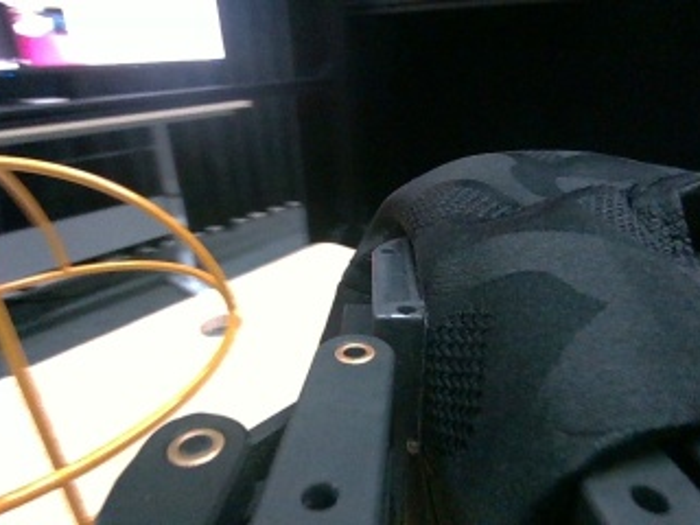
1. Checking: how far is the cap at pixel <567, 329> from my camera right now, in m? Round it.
It's 0.07 metres away.
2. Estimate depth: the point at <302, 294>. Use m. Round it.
The point at <302, 294> sits about 0.60 metres away.
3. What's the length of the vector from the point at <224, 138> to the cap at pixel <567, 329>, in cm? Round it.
I'd say 239 centimetres.
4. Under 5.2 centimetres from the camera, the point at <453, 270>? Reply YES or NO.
NO
